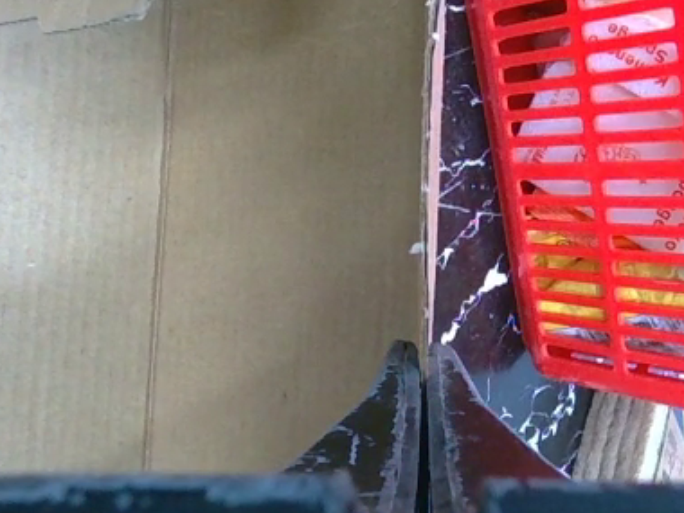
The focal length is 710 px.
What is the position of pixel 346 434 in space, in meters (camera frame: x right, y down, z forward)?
(0.001, 0.024, 0.095)

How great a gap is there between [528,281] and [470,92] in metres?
0.111

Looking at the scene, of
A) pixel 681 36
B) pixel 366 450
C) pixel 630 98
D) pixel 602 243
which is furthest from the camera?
pixel 602 243

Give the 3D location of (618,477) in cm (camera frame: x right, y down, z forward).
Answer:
(19.2, 15.5, 46.9)

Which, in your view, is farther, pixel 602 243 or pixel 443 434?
pixel 602 243

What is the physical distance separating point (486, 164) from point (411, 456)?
323 mm

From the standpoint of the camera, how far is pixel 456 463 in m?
0.082

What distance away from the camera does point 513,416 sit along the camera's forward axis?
0.419m

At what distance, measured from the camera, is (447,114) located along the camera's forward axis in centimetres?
36.0

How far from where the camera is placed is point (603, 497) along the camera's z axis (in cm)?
3.2

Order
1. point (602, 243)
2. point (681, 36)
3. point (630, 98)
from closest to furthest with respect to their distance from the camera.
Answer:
point (681, 36) → point (630, 98) → point (602, 243)

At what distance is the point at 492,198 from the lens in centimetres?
39.6

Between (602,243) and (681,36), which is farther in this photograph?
(602,243)

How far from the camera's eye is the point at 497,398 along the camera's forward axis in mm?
402

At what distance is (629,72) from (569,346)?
0.158m

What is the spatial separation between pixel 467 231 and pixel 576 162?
6.8 centimetres

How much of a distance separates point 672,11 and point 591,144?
0.071 meters

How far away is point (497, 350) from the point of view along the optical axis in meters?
0.402

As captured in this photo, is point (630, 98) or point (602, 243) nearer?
point (630, 98)

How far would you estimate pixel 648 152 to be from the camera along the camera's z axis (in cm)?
32.4

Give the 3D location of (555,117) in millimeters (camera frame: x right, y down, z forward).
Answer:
(108, -70, 347)

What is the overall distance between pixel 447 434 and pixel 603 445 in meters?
0.448

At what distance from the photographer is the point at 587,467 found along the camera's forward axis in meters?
0.484
